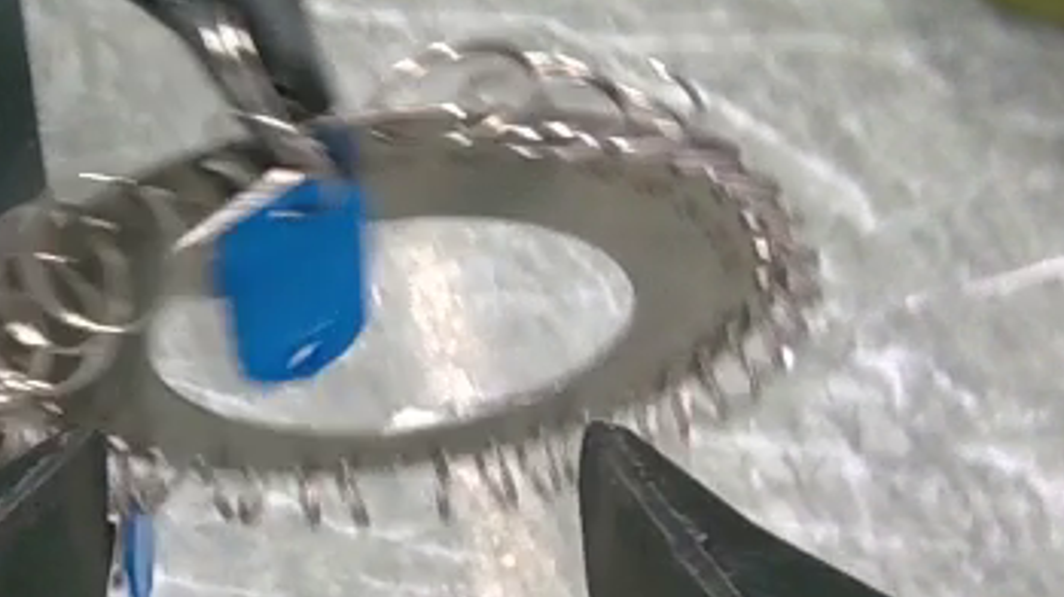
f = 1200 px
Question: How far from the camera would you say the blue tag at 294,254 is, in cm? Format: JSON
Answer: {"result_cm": 16.0}

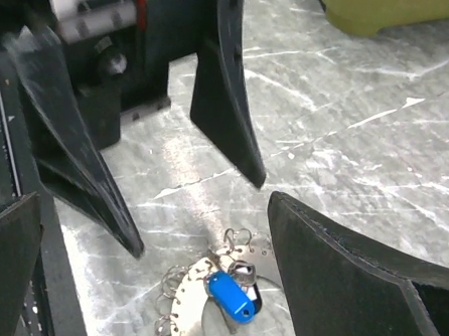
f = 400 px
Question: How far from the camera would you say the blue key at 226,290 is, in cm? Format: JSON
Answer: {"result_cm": 35.1}

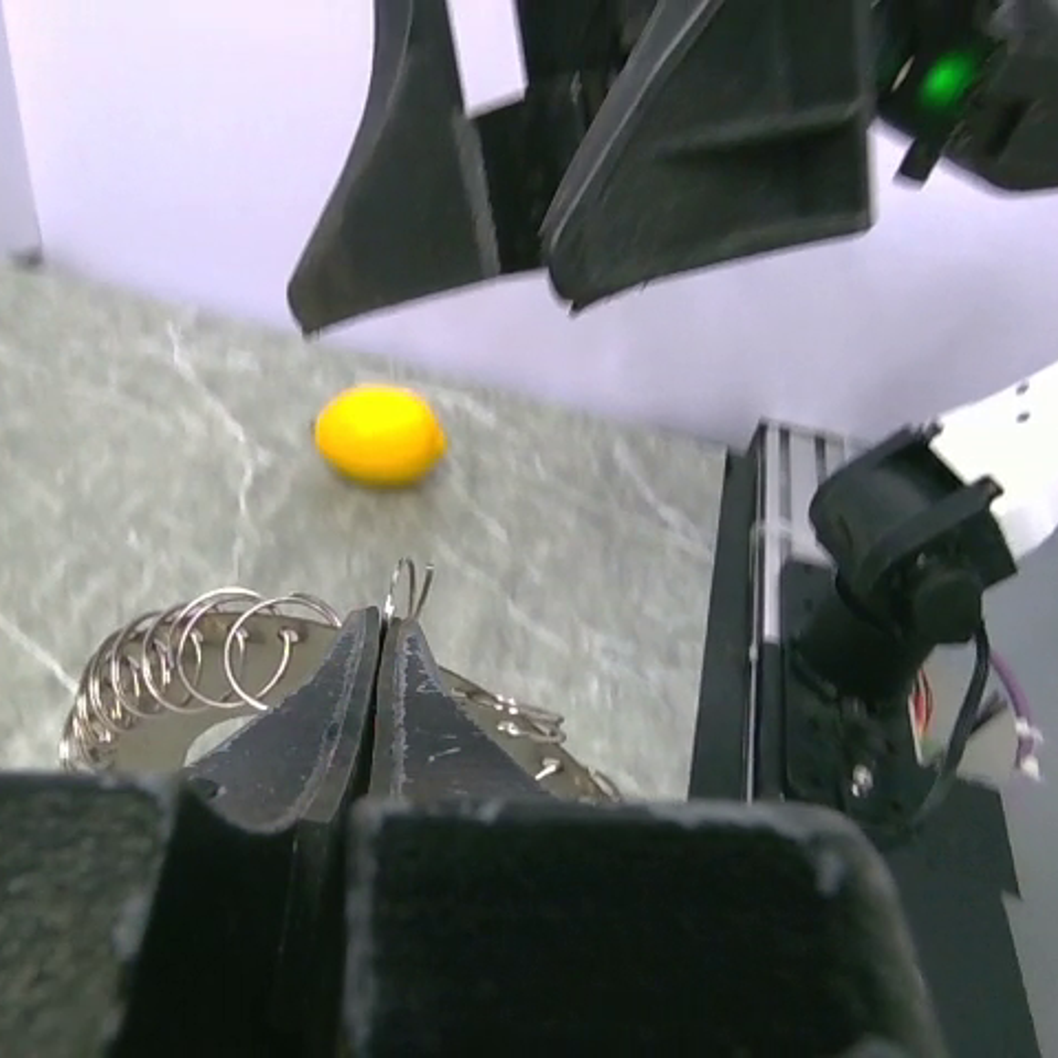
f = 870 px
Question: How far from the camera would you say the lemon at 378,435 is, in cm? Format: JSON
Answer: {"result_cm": 58.1}

